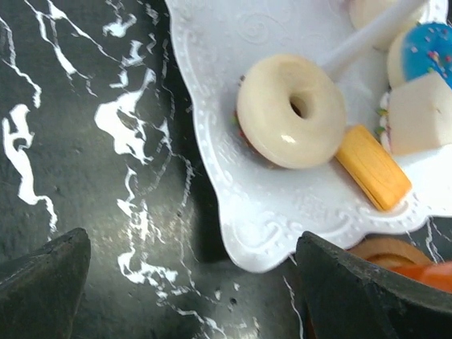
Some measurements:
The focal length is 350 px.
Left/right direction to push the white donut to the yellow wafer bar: right.
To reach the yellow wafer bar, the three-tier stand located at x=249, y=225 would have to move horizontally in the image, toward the right.
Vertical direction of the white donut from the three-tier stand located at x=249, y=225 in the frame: up
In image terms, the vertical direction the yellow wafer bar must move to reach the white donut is up.
